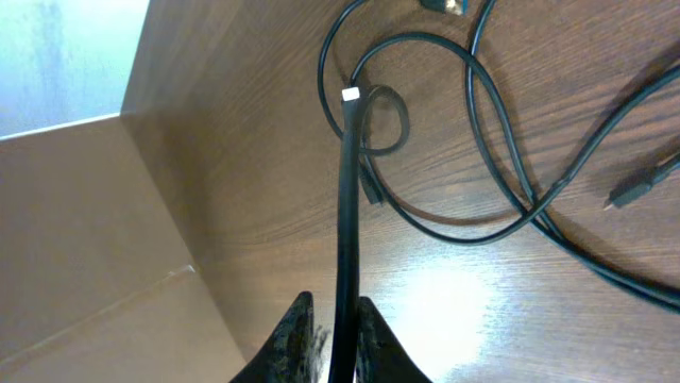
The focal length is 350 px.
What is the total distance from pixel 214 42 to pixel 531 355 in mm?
489

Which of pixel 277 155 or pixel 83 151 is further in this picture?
pixel 83 151

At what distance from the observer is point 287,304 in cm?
57.8

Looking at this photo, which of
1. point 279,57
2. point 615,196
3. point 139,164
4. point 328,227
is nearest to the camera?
point 615,196

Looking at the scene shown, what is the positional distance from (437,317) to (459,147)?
182mm

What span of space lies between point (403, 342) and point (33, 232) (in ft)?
2.43

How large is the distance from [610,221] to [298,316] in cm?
22.5

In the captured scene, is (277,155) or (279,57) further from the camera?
(277,155)

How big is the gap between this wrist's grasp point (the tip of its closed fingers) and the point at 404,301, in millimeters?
301

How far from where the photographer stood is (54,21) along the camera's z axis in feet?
1.59

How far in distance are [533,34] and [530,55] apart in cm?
1.2

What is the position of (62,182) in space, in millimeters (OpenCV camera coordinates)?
(-586, -16, 728)

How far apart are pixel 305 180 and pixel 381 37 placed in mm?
194

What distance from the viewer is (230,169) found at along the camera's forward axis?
0.54 meters

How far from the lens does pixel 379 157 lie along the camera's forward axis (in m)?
0.32

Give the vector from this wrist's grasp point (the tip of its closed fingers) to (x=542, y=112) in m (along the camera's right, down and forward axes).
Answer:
(0.130, -0.084, 0.123)

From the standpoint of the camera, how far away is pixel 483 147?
0.819 ft

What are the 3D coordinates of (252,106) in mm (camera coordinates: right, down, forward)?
(-108, -105, 437)

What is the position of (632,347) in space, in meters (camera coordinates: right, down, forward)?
(0.200, 0.106, 0.231)

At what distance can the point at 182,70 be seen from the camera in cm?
53.4

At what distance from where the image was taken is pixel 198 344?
0.82m

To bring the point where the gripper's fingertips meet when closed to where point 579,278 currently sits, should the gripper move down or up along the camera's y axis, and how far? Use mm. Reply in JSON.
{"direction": "down", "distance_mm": 27}

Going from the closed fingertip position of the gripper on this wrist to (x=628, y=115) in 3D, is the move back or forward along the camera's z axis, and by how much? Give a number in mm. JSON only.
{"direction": "forward", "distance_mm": 94}

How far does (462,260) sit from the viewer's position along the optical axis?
0.30 m

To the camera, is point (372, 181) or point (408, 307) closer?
point (372, 181)

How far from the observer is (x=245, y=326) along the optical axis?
76.8cm

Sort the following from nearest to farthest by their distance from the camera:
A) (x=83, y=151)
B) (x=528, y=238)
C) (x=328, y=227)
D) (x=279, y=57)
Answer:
(x=528, y=238) → (x=279, y=57) → (x=328, y=227) → (x=83, y=151)
